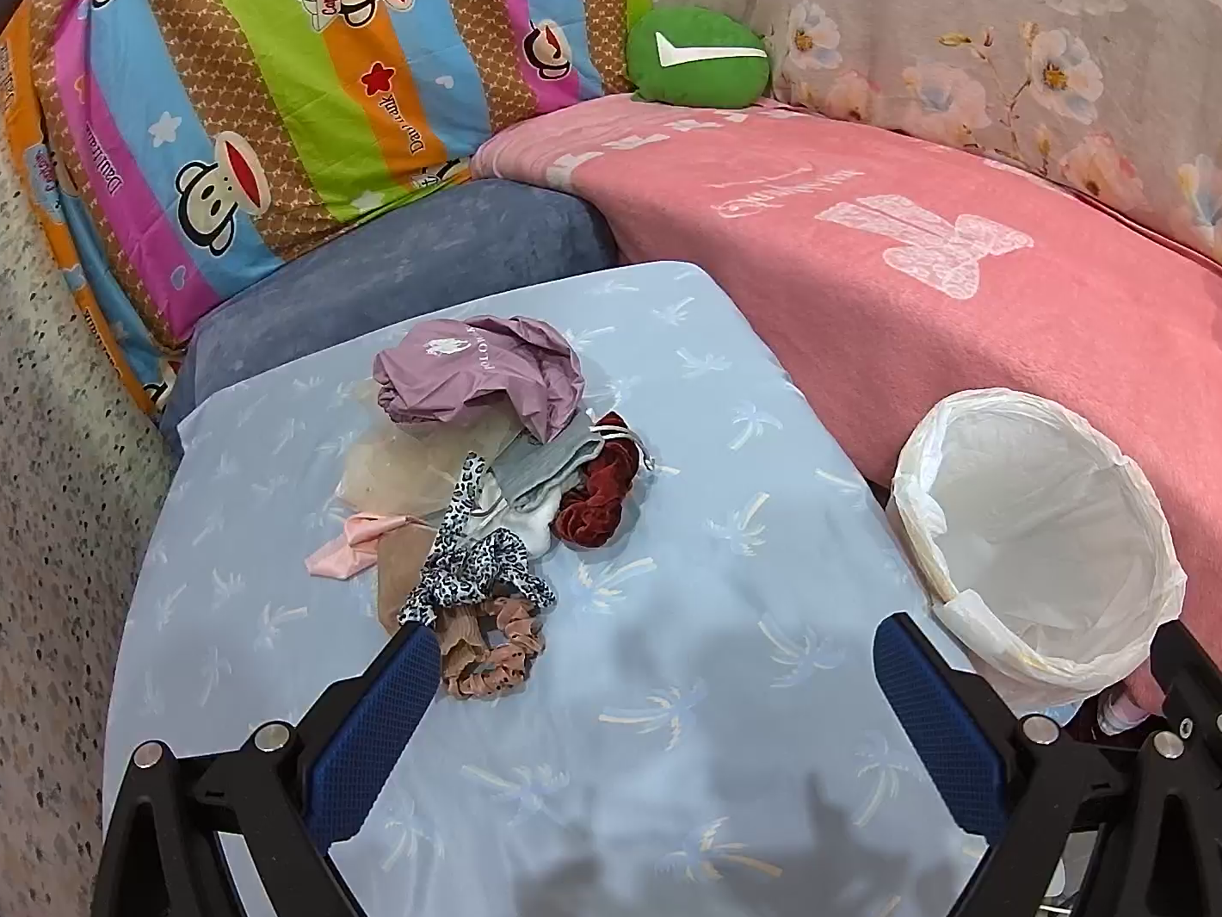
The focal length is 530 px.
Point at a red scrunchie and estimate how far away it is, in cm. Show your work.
Location: (591, 509)
Edge pixels: (578, 545), (617, 439)
Size in the image = sqrt((617 - 578)**2 + (545 - 439)**2) = 113 px
Real size ~ 6.8 cm
Depth = focal length * real size / size in the image = 530 * 6.8 / 113 = 31.9 cm
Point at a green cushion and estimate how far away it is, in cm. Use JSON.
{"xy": [720, 82], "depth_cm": 100.2}
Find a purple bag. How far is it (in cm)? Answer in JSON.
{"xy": [442, 369], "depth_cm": 31.0}
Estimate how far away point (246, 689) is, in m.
0.264
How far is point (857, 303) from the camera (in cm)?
48.2
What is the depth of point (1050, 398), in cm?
36.0
